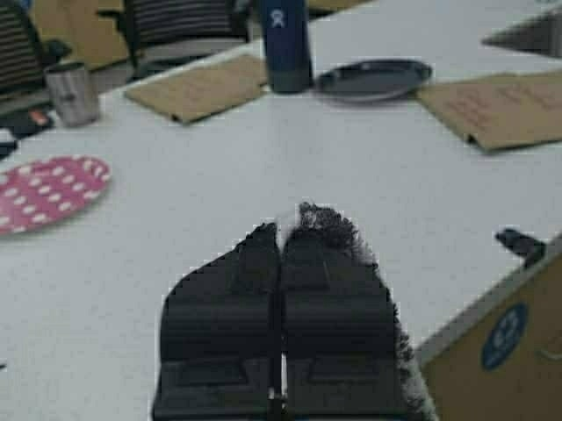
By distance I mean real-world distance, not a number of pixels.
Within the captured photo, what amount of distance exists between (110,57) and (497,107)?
3.845m

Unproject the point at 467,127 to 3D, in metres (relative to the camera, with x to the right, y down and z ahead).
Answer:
(0.234, -0.103, 0.813)

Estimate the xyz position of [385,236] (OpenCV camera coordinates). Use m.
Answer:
(0.092, 0.042, 0.640)

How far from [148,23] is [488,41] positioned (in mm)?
1324

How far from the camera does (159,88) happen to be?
43.57 inches

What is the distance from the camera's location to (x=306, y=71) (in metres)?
1.017

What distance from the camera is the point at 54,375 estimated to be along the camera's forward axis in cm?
51.4

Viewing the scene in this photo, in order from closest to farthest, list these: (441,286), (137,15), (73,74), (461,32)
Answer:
(441,286) < (73,74) < (461,32) < (137,15)

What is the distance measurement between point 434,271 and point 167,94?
0.681m

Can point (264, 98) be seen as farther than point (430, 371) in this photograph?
Yes

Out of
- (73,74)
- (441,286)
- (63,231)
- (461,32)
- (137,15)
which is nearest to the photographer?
(441,286)

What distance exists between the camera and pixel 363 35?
4.285 feet

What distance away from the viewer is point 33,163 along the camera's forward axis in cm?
88.7

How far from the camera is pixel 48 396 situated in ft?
1.621

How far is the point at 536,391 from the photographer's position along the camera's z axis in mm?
830

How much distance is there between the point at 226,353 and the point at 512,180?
0.667 m

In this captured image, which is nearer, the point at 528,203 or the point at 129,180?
the point at 528,203

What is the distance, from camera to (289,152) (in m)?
0.839

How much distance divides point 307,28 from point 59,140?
1.550ft

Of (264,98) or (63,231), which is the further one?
(264,98)

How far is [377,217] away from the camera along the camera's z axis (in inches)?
26.49

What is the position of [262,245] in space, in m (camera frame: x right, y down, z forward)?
(-0.010, 0.011, 0.139)

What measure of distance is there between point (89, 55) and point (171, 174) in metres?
3.661
